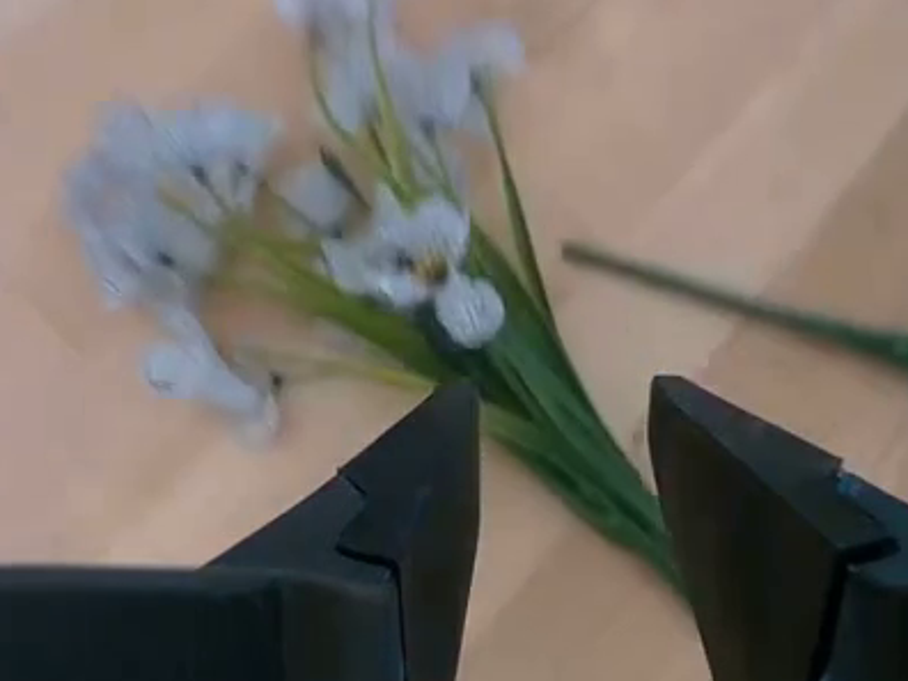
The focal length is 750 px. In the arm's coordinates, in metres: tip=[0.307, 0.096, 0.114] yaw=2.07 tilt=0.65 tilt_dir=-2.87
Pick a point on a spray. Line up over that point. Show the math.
Spray: pixel (329, 237)
Going straight down, the gripper lands at: (460, 464)
Offset right in the picture ≈ -0.043 m
Offset up in the picture ≈ 0.065 m
Picture right, in the arm's axes = (cos(yaw), sin(yaw)) = (cos(2.07), sin(2.07)) = (-0.479, 0.878)
Picture up, in the arm's axes = (-sin(yaw), cos(yaw)) = (-0.878, -0.479)
Move = offset right × picture right + offset up × picture up = -0.043 × (-0.479, 0.878) + 0.065 × (-0.878, -0.479) = (-0.036, -0.069) m
Target = tip + move = (0.307, 0.096) + (-0.036, -0.069) = (0.271, 0.027) m
Distance to move = √((-0.036)² + (-0.069)²) = 0.078 m
Lined up already (within 0.02 m)? 0.078 ≥ 0.02, so no
